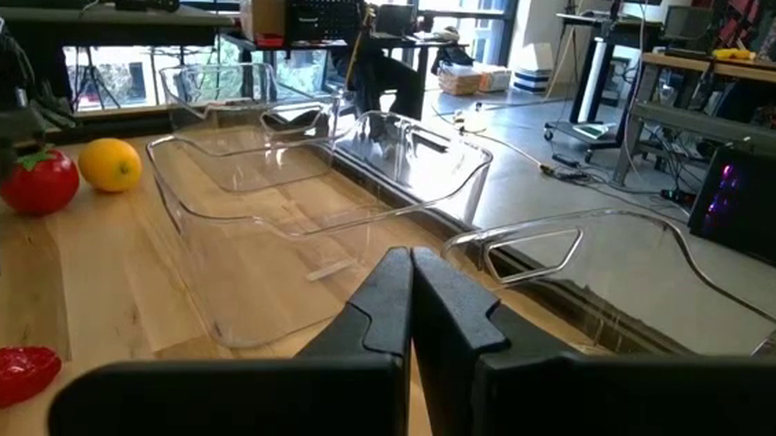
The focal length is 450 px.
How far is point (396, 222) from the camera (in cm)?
48.5
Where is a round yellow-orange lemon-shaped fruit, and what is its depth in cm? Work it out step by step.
Pixel: (109, 161)
Edge pixels: (110, 139), (110, 191)
Apparent span = 191 - 139 = 52 px
Actual span: about 5.8 cm
Depth = focal length * actual span / apparent span = 450 * 5.8 / 52 = 50.2 cm
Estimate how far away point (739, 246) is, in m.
2.344
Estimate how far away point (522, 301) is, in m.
0.369
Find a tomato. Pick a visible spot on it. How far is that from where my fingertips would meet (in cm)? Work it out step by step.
Where the fingertips would meet: pixel (414, 266), depth: about 10.9 cm
Tomato: pixel (39, 189), depth: about 42.4 cm
Ahead = object depth - fingertip depth = 42.4 - 10.9 = 31.5 cm
Right of the fingertips: about -32.8 cm
Down from the fingertips: about -2.0 cm
Total distance = sqrt(ahead^2 + right^2 + down^2) = sqrt(31.5^2 + (-32.8)^2 + (-2.0)^2) = 45.5 cm
